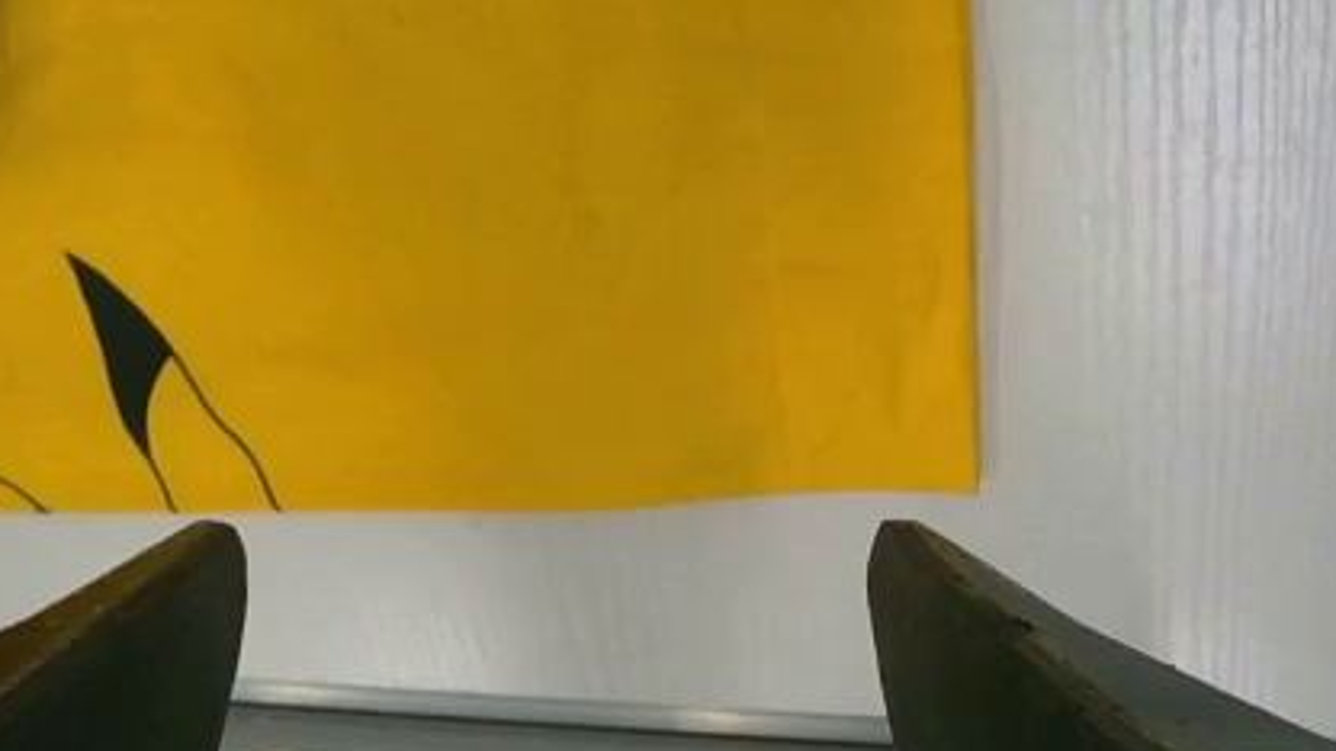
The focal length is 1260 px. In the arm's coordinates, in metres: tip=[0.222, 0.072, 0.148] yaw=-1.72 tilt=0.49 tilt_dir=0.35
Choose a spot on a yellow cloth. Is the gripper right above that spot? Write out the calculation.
Yellow cloth: at (467, 4)
Going straight down, the gripper lands at: (720, 195)
Gap right in the image ≈ -0.055 m
Gap up in the image ≈ 0.037 m
Image right, in the arm's axes = (cos(yaw), sin(yaw)) = (cos(-1.72), sin(-1.72)) = (-0.149, -0.989)
Image up, in the arm's axes = (-sin(yaw), cos(yaw)) = (0.989, -0.149)
Move = gap right × image right + gap up × image up = -0.055 × (-0.149, -0.989) + 0.037 × (0.989, -0.149) = (0.045, 0.049) m
New position = tip + move = (0.222, 0.072) + (0.045, 0.049) = (0.267, 0.121) m
Distance to move = √(0.045² + 0.049²) = 0.067 m
Lined up (within 0.02 m)? 0.067 ≥ 0.02, so no
